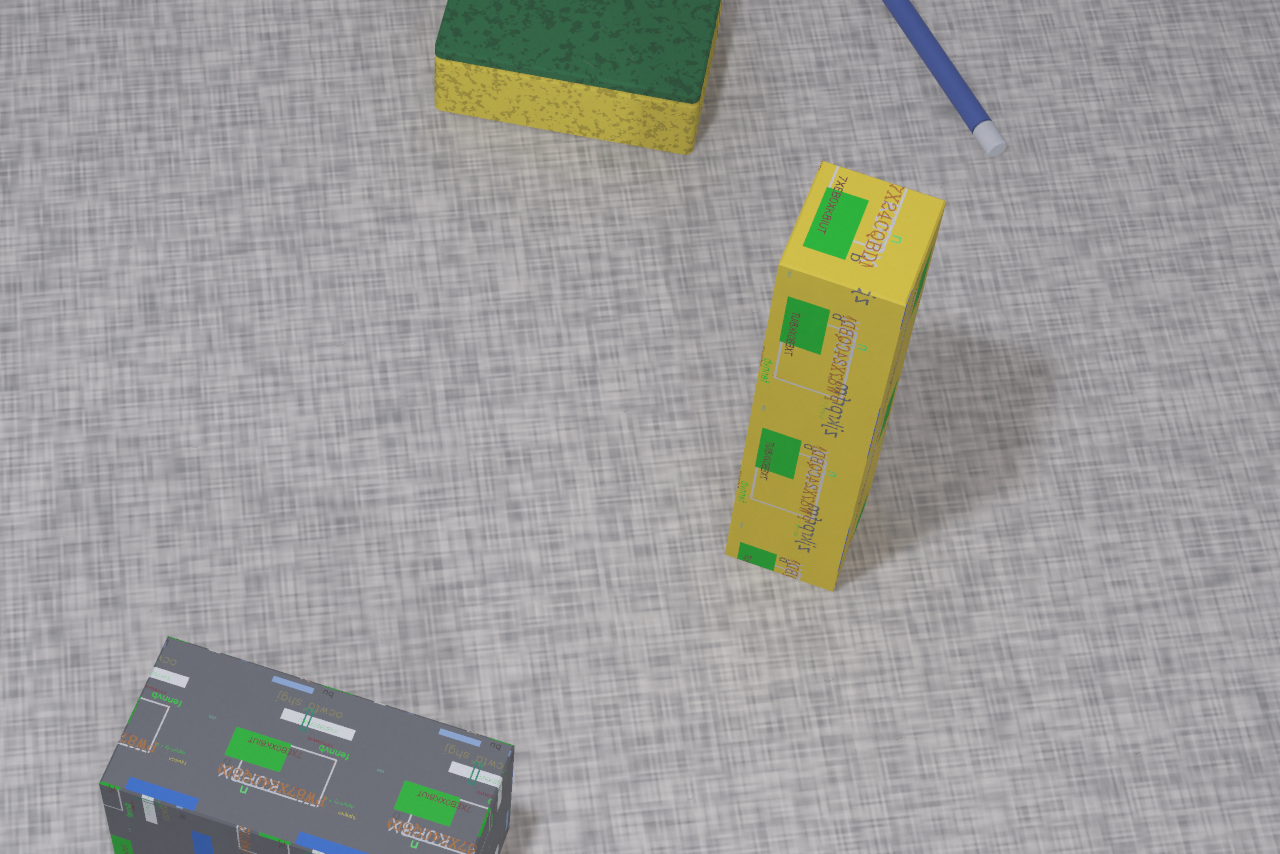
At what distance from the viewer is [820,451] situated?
988 millimetres

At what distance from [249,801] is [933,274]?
1.265ft

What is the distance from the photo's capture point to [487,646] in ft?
3.414

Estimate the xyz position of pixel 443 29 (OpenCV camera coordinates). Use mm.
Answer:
(-81, -165, 1148)

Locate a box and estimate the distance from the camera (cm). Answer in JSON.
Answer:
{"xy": [830, 371], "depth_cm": 94.6}

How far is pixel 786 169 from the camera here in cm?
117.3

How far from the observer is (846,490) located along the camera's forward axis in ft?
3.288

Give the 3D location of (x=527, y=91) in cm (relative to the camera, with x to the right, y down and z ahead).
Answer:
(-4.7, -14.0, 115.4)

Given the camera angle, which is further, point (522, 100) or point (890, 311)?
point (522, 100)

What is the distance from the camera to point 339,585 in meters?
1.050

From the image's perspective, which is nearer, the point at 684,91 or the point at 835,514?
the point at 835,514

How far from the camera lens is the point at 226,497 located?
106.8 centimetres

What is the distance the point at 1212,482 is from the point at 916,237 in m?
0.245

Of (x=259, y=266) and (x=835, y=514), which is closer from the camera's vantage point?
(x=835, y=514)

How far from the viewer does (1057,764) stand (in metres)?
1.030

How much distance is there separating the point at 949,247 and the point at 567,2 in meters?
0.190

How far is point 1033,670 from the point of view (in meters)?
1.051

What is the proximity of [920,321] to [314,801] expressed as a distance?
34.9 cm
